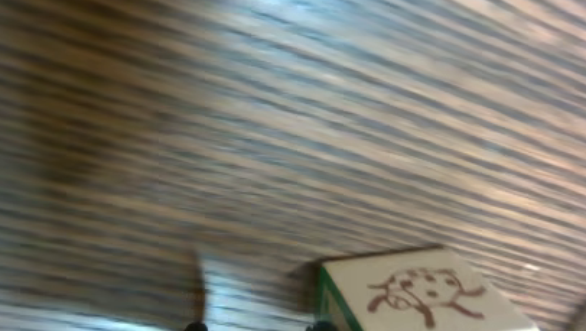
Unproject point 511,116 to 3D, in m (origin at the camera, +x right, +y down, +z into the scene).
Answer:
(0.045, -0.010, 0.101)

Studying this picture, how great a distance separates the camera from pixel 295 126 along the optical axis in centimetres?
8.8

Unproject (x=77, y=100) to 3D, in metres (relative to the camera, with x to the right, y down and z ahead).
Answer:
(-0.036, -0.011, 0.076)

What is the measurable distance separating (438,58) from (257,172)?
40 mm

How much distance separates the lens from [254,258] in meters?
0.096

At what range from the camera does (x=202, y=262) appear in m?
0.093

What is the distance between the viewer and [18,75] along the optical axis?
0.072m

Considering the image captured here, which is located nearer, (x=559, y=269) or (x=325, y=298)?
(x=325, y=298)

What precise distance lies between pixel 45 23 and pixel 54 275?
0.046 meters

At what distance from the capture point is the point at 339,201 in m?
0.097

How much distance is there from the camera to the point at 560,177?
4.34 inches

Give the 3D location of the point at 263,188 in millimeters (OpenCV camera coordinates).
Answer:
(-6, 5, 91)

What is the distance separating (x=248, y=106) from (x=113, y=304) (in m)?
0.048

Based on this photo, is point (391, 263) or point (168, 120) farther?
point (391, 263)

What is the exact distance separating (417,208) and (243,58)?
0.163ft

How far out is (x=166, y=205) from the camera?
3.41 inches

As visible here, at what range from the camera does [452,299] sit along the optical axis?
9.1cm

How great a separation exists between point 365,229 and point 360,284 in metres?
0.012

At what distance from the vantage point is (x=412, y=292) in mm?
92

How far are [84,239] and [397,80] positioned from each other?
66 millimetres
